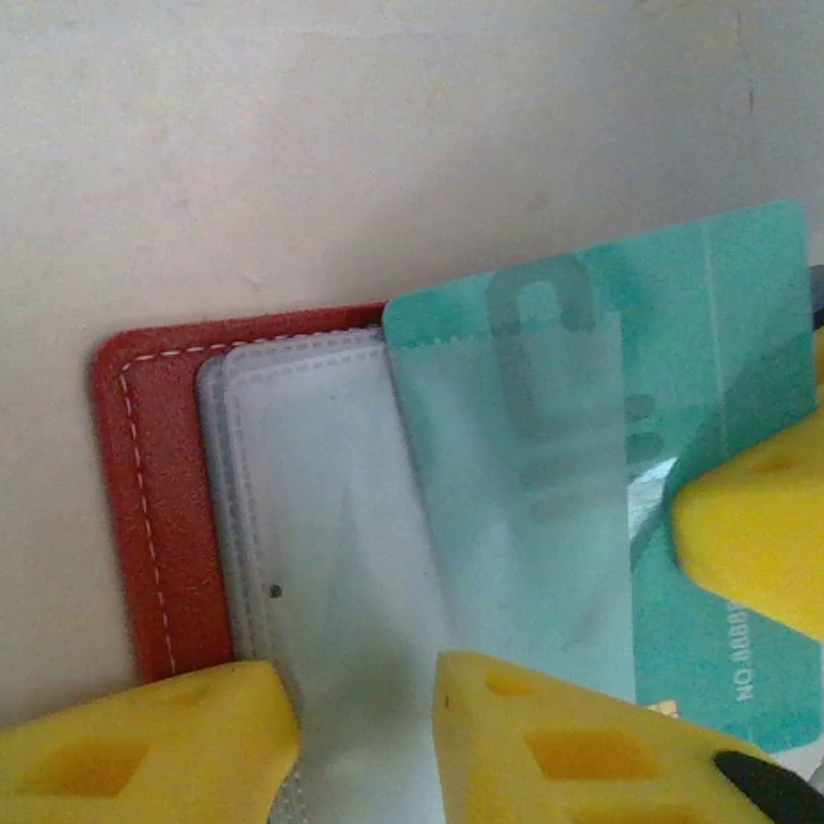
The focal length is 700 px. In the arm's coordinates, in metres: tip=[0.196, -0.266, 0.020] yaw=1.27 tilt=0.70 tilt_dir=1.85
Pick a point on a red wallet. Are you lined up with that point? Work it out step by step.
Red wallet: pixel (143, 372)
Going straight down, the gripper lands at: (340, 686)
Gap right in the image ≈ -0.025 m
Gap up in the image ≈ 0.043 m
Image right, in the arm's axes = (cos(yaw), sin(yaw)) = (cos(1.27), sin(1.27)) = (0.296, 0.955)
Image up, in the arm's axes = (-sin(yaw), cos(yaw)) = (-0.955, 0.296)
Move = gap right × image right + gap up × image up = -0.025 × (0.296, 0.955) + 0.043 × (-0.955, 0.296) = (-0.048, -0.011) m
Target = tip + move = (0.196, -0.266) + (-0.048, -0.011) = (0.148, -0.277) m
Distance to move = √((-0.048)² + (-0.011)²) = 0.049 m
Lined up (within 0.02 m)? 0.049 ≥ 0.02, so no
